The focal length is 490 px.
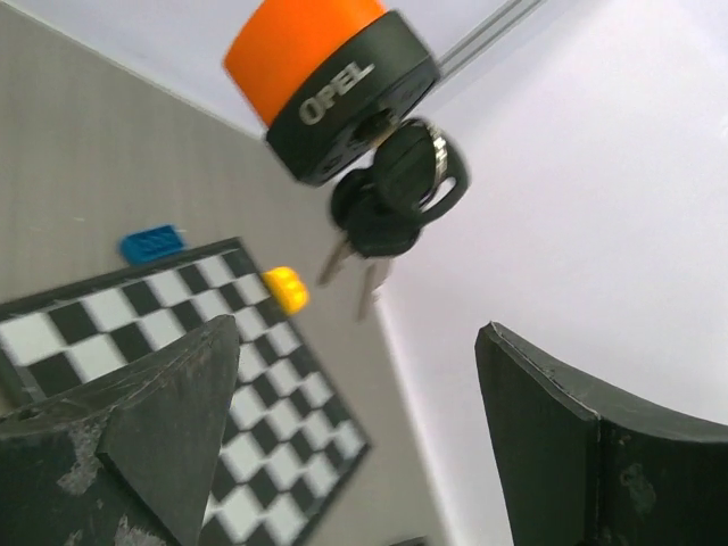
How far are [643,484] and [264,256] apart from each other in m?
0.642

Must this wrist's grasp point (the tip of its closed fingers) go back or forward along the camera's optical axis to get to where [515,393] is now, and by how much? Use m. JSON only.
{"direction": "back", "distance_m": 0.040}

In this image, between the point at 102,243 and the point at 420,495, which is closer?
the point at 102,243

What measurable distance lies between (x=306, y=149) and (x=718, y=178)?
2.197 feet

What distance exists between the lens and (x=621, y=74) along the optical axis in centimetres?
70.5

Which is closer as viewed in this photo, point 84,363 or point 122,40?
point 84,363

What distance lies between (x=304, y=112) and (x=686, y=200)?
2.167 ft

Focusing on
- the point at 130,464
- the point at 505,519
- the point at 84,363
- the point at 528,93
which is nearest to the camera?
the point at 130,464

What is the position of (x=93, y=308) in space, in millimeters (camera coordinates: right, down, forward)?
(-234, 31, 423)

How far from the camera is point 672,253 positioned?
618 millimetres

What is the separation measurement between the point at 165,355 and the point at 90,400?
2.6 cm

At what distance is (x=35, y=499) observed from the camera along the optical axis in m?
0.059

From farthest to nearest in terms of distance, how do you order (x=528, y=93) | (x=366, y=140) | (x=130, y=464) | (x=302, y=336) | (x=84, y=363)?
(x=528, y=93) → (x=302, y=336) → (x=84, y=363) → (x=366, y=140) → (x=130, y=464)

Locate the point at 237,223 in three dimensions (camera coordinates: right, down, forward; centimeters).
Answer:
(-17.2, -6.7, 66.8)

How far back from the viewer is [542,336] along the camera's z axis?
695 millimetres

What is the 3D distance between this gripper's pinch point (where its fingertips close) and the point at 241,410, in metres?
0.379

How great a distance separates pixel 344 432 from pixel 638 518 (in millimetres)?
553

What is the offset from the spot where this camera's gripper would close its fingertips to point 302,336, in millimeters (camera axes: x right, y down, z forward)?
(-75, 62, 470)

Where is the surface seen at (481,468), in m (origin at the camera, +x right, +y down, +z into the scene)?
(0.169, 0.281, 0.703)

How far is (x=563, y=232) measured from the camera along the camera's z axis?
2.318 ft

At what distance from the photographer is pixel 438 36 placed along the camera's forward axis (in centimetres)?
83.5

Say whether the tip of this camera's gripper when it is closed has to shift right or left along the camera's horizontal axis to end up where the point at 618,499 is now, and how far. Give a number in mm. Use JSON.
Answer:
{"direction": "right", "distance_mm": 37}

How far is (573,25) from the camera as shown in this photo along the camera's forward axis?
2.509 ft

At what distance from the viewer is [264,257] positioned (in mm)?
676

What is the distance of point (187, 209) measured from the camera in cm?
60.6

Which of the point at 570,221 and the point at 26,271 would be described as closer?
the point at 26,271

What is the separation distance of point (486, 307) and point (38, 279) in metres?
0.574
